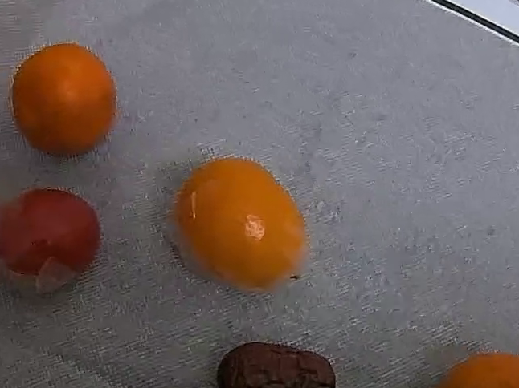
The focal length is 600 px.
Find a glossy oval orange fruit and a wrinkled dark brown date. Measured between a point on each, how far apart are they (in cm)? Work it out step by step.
Glossy oval orange fruit: at (238, 223), depth ≈ 17.0 cm
Wrinkled dark brown date: at (275, 379), depth ≈ 16.7 cm
Difference across the image ≈ 4.6 cm
Depth difference = 17.0 - 16.7 = 0.3 cm
Total distance = √(difference across the image² + depth difference²) = √(4.6² + 0.3²) = 4.6 cm
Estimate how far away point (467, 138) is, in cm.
22.9
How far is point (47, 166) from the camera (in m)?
0.197
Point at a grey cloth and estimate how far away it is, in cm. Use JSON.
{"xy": [458, 205], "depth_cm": 21.7}
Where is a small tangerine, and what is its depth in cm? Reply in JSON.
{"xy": [62, 108], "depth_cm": 17.9}
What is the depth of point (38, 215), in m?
0.166
